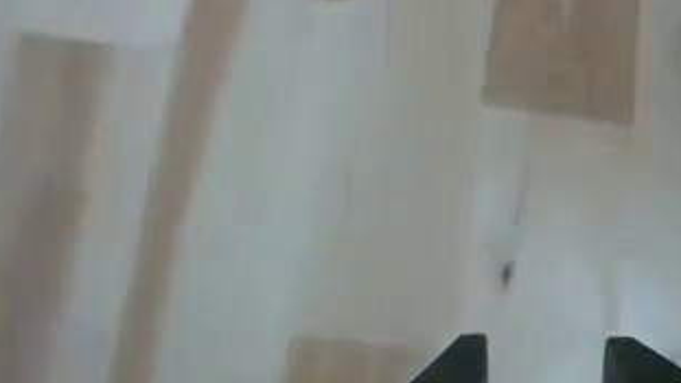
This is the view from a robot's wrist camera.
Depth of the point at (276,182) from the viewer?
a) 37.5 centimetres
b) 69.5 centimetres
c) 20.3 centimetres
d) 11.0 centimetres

c)

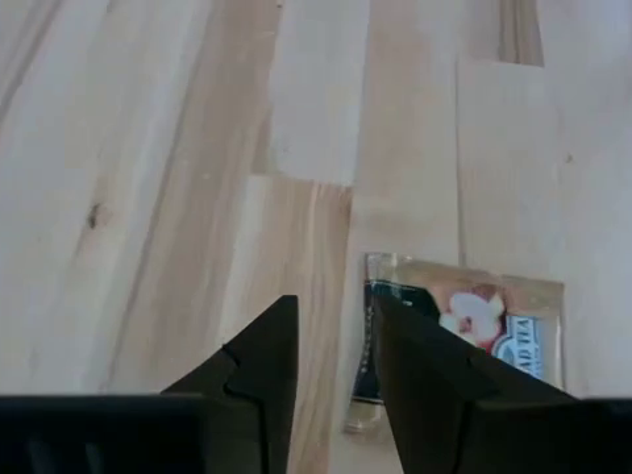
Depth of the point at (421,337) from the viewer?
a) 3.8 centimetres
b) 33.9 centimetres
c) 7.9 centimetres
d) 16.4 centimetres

c)

